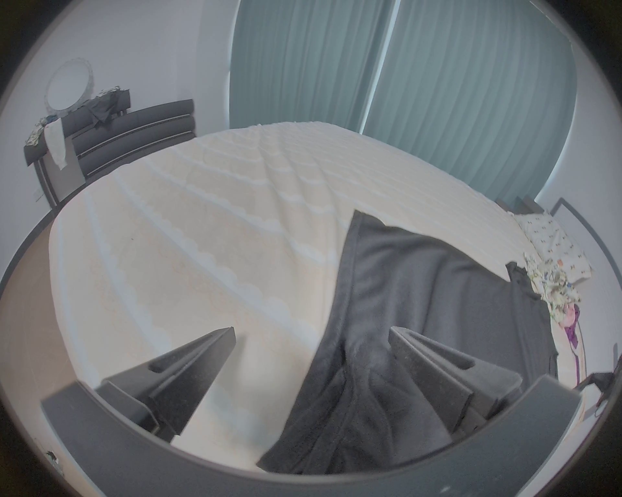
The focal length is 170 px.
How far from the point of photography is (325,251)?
0.184 meters

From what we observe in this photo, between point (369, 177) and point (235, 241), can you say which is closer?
point (235, 241)

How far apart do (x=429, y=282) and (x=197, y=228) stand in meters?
0.281

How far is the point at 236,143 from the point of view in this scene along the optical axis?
0.399 m

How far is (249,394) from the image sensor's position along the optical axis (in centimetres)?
8.5

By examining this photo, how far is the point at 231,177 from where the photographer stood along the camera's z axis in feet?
0.874

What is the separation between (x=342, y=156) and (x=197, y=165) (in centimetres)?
39.7

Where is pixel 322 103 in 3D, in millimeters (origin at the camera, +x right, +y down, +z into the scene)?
(111, -1296, 1206)

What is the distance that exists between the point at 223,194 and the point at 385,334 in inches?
10.41

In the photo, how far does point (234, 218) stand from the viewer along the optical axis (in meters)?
0.195

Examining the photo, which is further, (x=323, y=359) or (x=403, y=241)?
(x=403, y=241)

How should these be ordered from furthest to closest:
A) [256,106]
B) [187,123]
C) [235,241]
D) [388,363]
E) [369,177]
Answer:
[256,106], [187,123], [369,177], [235,241], [388,363]

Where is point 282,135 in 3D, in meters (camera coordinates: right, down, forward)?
(-0.102, -0.406, 0.533)

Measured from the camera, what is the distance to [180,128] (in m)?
1.161

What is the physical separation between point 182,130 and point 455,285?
215.2cm

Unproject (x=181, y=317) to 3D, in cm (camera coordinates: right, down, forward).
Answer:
(-10.2, 5.5, 10.8)

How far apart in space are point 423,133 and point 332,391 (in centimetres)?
165.3

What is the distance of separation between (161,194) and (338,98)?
158.6 cm

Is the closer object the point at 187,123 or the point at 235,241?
the point at 235,241

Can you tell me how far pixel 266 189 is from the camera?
9.81 inches

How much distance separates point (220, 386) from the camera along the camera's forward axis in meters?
0.084

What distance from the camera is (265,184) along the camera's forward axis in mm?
258

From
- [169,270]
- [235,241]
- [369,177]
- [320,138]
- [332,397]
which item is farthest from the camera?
[320,138]
